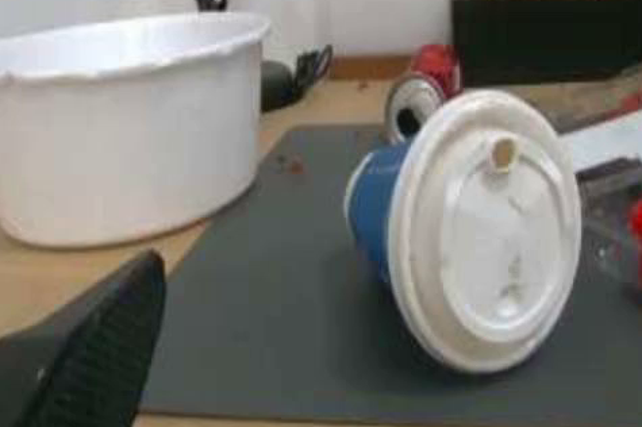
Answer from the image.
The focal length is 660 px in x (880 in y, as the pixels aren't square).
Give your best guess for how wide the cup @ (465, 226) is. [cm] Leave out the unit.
8.6
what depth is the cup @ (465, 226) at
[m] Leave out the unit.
0.260
